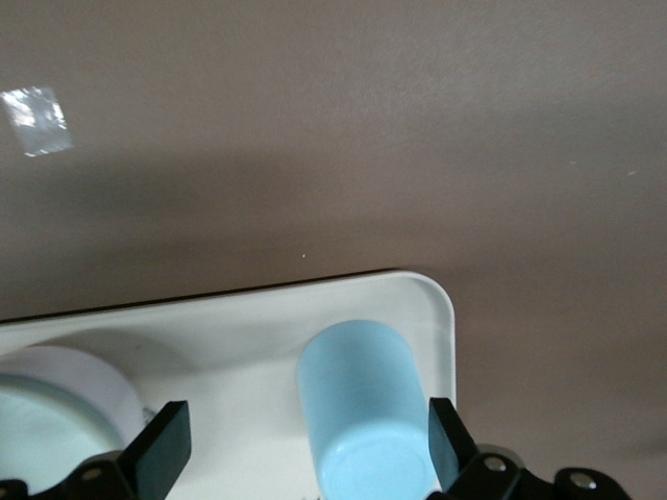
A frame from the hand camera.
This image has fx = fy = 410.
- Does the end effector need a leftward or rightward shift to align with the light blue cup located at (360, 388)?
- Right.
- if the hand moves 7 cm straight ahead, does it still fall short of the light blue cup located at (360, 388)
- No.
